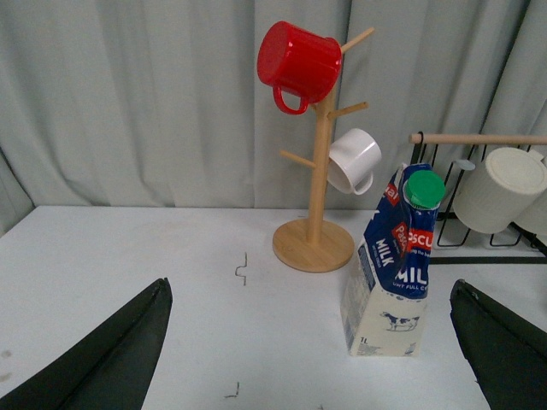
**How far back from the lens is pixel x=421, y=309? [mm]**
roughly 308 mm

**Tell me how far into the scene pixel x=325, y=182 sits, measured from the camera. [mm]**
roughly 466 mm

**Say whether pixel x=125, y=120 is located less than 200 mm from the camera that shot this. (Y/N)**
N

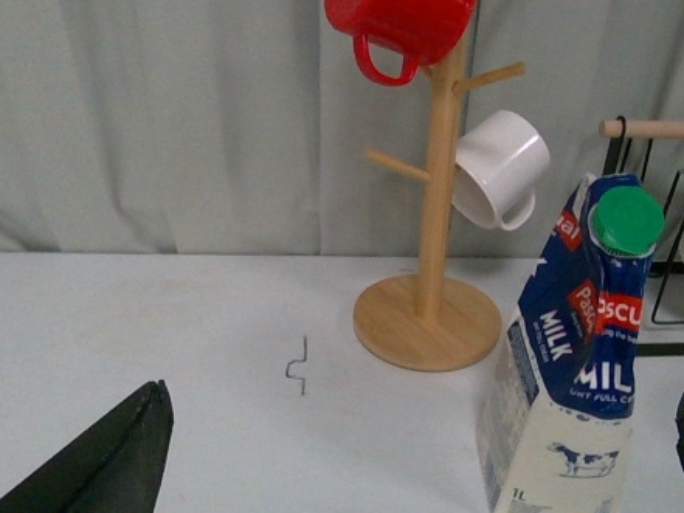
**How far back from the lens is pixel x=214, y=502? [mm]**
roughly 382 mm

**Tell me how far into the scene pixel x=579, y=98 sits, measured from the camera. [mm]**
roughly 505 mm

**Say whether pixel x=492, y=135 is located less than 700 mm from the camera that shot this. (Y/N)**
Y

